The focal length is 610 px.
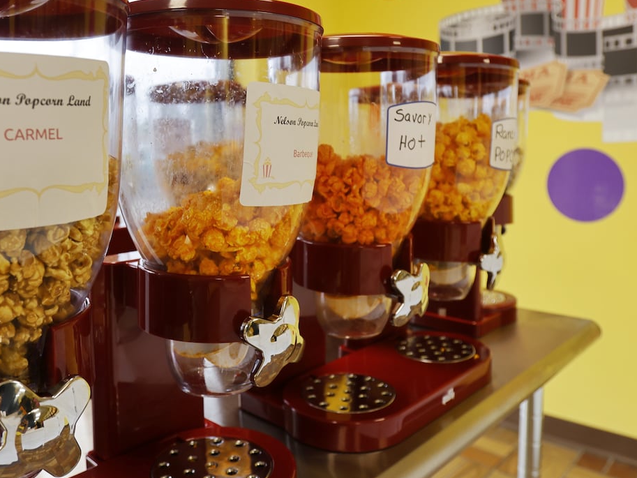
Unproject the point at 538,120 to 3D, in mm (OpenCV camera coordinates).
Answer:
(808, -438, 2195)

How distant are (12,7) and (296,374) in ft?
1.84

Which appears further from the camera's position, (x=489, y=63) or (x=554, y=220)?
(x=554, y=220)

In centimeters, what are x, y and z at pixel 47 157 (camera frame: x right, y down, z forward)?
(-16, -5, 36)

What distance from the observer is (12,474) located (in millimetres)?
400

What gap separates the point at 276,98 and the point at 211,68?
6 cm

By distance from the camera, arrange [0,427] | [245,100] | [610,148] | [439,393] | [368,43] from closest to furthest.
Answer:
[0,427] → [245,100] → [368,43] → [439,393] → [610,148]

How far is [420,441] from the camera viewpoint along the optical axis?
70 cm

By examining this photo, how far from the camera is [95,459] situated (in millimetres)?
623

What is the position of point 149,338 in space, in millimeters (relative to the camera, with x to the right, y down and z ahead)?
(-171, 100, 627)

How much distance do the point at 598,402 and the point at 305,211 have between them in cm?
193

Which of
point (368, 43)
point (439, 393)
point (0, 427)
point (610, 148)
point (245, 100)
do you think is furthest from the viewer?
point (610, 148)

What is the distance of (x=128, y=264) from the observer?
569mm

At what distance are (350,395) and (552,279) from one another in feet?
5.69

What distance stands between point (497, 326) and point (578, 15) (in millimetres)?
1458

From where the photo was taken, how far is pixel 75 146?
14.9 inches

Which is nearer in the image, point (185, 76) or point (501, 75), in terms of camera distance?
point (185, 76)

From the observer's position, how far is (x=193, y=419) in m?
0.68

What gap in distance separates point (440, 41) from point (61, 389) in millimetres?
2374

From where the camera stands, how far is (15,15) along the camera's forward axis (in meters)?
0.36

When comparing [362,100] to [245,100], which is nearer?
[245,100]

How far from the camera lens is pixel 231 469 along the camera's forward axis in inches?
23.3

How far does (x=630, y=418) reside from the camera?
2.13m
